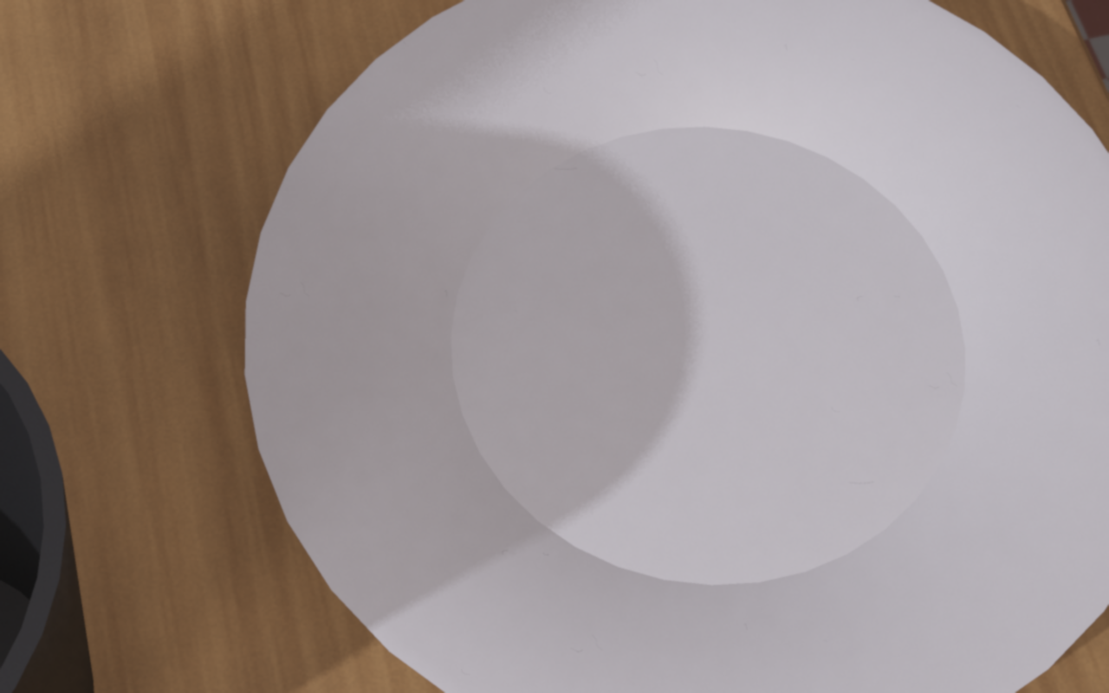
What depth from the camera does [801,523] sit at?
1.119ft

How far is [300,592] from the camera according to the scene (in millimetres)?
338

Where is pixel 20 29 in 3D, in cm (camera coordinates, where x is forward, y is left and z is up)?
(39.5, 11.3, 6.7)

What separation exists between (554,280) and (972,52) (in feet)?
0.321

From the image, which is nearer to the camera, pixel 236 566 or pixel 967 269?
pixel 236 566

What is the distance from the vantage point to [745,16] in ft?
1.258

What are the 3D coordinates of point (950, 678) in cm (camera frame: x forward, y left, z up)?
(31.8, -6.8, -5.7)

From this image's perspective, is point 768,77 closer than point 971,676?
No

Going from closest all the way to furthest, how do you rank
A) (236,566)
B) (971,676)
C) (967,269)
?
(971,676) < (236,566) < (967,269)

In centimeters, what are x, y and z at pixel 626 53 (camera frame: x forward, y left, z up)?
(38.1, -1.5, 6.0)

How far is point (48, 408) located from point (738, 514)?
132 millimetres

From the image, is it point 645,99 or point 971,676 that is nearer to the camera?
point 971,676

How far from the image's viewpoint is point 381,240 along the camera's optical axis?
0.360 metres

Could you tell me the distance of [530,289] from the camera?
1.190ft

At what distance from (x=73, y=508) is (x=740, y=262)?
0.136m

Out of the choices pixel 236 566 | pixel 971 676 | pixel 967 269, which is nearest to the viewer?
pixel 971 676

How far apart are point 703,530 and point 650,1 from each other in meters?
0.114

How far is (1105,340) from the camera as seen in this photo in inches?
13.75

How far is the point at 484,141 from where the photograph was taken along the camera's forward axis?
0.372 metres

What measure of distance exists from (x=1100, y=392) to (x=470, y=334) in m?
0.119

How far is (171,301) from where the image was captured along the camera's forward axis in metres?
0.365

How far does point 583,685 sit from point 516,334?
0.074 meters

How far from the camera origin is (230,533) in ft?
1.126
